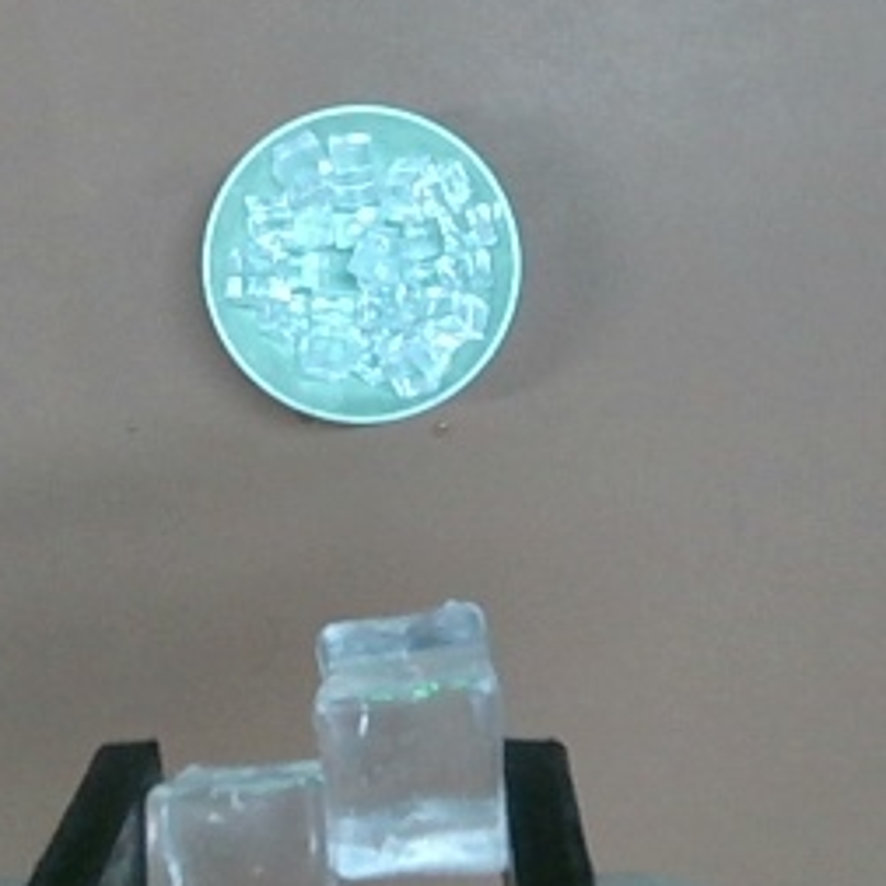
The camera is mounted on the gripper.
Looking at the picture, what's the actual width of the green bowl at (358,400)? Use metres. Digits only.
0.136
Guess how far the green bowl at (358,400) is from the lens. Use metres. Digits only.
0.597
